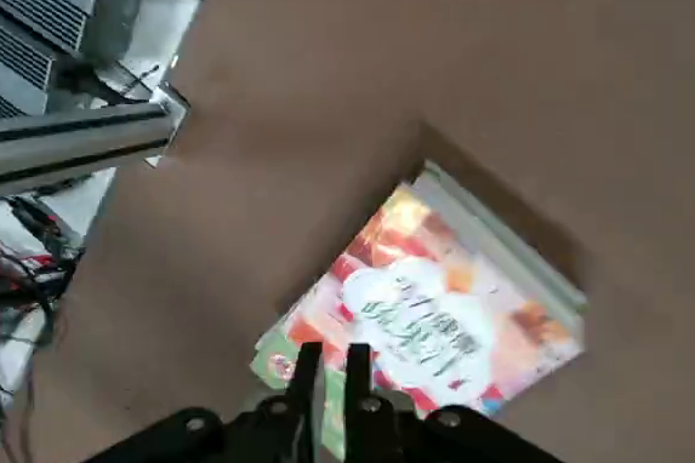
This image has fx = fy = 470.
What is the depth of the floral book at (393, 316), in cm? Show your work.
Real span ≈ 17.2 cm
Edges: (334, 262), (496, 409)
Span in pixels = √((496 − 334)² + (409 − 262)²) = 219 px
Distance from the camera = focal length × real span / span in pixels = 470 × 17.2 / 219 = 36.9 cm
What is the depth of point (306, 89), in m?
0.406
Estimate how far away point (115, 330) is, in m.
0.567
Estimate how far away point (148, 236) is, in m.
0.509
